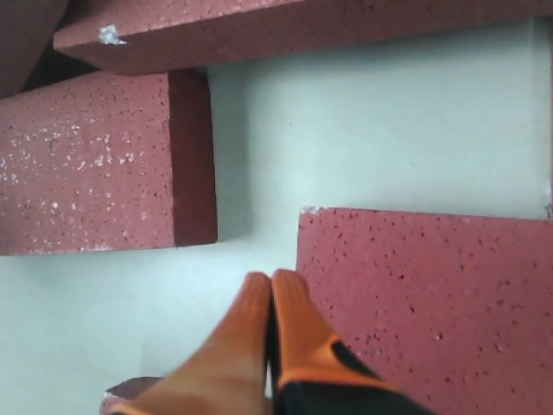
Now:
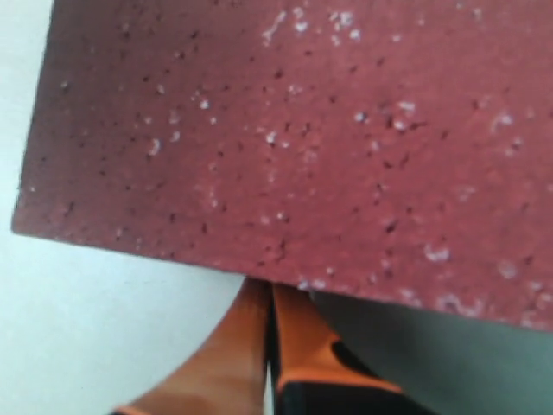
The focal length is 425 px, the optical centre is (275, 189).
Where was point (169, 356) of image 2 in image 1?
[22, 275]
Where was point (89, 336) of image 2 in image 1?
out of view
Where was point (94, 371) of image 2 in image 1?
out of view
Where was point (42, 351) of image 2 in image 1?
out of view
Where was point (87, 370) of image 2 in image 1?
out of view
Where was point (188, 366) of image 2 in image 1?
on the gripper
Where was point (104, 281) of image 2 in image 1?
out of view
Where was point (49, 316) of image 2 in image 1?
out of view
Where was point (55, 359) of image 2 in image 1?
out of view
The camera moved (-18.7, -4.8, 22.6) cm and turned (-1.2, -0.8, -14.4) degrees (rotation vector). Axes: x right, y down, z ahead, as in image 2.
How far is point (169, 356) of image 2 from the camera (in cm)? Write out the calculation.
In image 1: (22, 275)
Lens distortion: small
With the camera's turn undone = (22, 275) rotated by (1.2, 0.8, 14.4) degrees = (18, 201)
Parallax in y = 201 - 356 = -155 px
Pixels from centre = 201 - 189 = 12 px
Depth = (focal length · move down - pixels from centre · move ahead) / parallax = (425 · (-4.8) - 12 · 22.6) / (-155) = (-2040 - 271.2) / (-155) = -2311.2 / (-155) = 14.9 cm
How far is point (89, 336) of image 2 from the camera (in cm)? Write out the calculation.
In image 1: out of view, so can't triangulate
Depth by eye ≈ 16.6 cm
